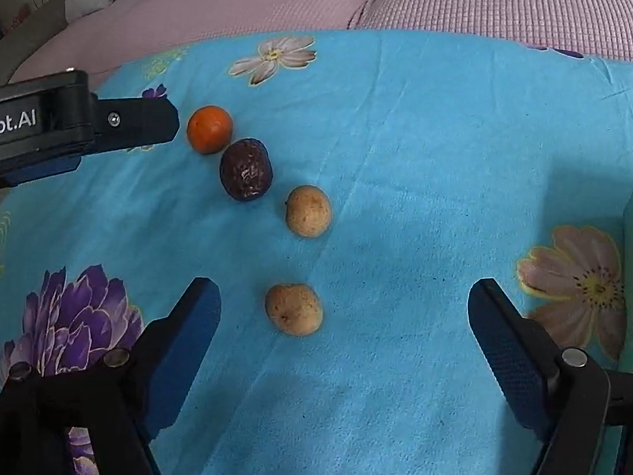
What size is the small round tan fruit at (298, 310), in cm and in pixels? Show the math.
Physical size: about 2.5 cm
Endpoints: (265, 310), (322, 310)
Size in pixels = 322 - 265 = 57 px
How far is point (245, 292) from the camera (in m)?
0.175
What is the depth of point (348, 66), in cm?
28.1
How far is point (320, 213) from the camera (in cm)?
18.2
